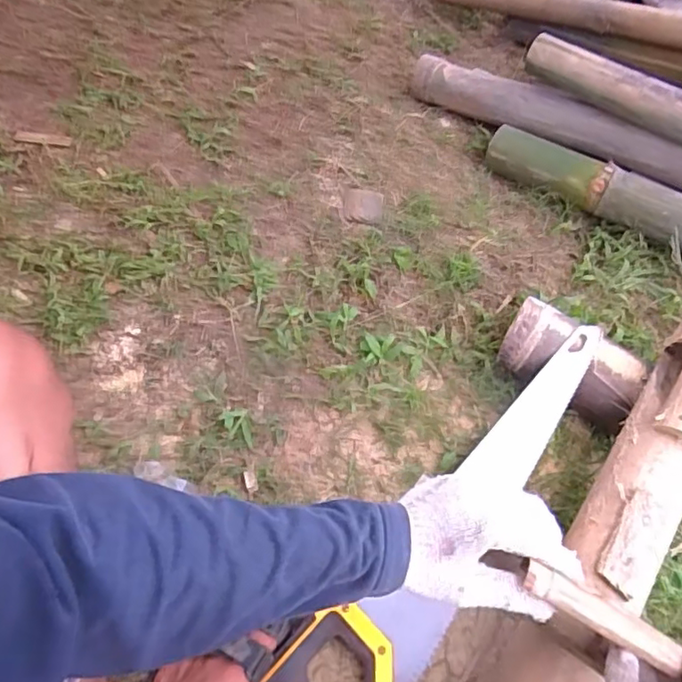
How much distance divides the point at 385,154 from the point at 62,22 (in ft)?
2.47

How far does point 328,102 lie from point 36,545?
95.6 centimetres

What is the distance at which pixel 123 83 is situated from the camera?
3.699ft

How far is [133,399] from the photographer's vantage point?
820 millimetres

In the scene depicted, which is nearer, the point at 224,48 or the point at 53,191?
the point at 53,191

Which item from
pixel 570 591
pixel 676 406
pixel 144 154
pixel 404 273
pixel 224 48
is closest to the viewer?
pixel 570 591

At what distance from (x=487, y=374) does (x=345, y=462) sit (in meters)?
0.23

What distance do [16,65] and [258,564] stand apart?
1134mm

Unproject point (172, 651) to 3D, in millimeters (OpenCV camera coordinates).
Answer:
(-114, 211, 430)

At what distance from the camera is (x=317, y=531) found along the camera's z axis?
46.4 centimetres

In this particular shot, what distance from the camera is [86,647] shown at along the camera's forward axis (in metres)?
0.40

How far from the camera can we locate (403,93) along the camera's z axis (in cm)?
112.2

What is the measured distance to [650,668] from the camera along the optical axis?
44.8cm

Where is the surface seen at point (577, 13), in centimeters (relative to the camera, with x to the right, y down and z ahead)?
(46.3, -64.1, 107.6)

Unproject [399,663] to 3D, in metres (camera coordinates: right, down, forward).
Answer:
(0.062, 0.324, 0.615)

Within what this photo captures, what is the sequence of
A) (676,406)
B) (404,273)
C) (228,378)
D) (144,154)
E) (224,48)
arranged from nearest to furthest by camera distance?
1. (676,406)
2. (228,378)
3. (404,273)
4. (144,154)
5. (224,48)

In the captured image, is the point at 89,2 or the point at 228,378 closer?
the point at 228,378

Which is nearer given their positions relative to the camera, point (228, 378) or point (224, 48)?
point (228, 378)

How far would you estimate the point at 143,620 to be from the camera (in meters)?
0.40

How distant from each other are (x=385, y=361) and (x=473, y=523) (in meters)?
0.39

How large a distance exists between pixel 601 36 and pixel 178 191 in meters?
0.85

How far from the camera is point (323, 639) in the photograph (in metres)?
0.64

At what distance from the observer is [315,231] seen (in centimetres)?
95.4
